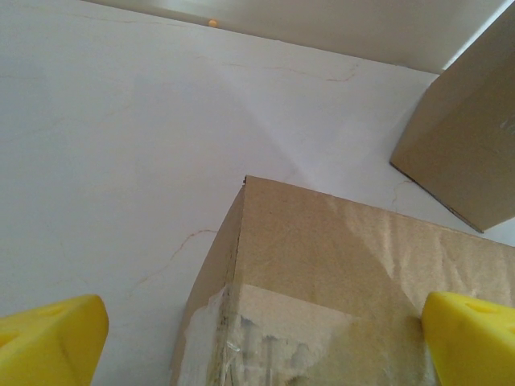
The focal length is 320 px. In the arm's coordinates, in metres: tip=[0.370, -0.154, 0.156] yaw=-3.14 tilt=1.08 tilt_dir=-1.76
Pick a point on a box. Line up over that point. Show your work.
Box: at (314, 285)
Spot straight below the gripper: (263, 310)
Gap right in the picture ≈ 0.013 m
Gap up in the picture ≈ 0.006 m
Picture right, in the arm's axes = (cos(yaw), sin(yaw)) = (cos(-3.14), sin(-3.14)) = (-1.000, -0.002)
Picture up, in the arm's axes = (-sin(yaw), cos(yaw)) = (0.002, -1.000)
Move = gap right × picture right + gap up × picture up = 0.013 × (-1.000, -0.002) + 0.006 × (0.002, -1.000) = (-0.013, -0.006) m
New position = tip + move = (0.370, -0.154) + (-0.013, -0.006) = (0.357, -0.160) m
Length of the move = √((-0.013)² + (-0.006)²) = 0.014 m
Lined up already (within 0.02 m)? 0.014 < 0.02, so yes
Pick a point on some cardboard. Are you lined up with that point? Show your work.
Cardboard: at (455, 148)
Spot straight below the gripper: (263, 310)
Gap right in the picture ≈ 0.231 m
Gap up in the picture ≈ 0.191 m
Picture right, in the arm's axes = (cos(yaw), sin(yaw)) = (cos(-3.14), sin(-3.14)) = (-1.000, -0.002)
Picture up, in the arm's axes = (-sin(yaw), cos(yaw)) = (0.002, -1.000)
Move = gap right × picture right + gap up × picture up = 0.231 × (-1.000, -0.002) + 0.191 × (0.002, -1.000) = (-0.231, -0.191) m
New position = tip + move = (0.370, -0.154) + (-0.231, -0.191) = (0.139, -0.345) m
Length of the move = √((-0.231)² + (-0.191)²) = 0.300 m
Lined up (within 0.02 m)? 0.300 ≥ 0.02, so no
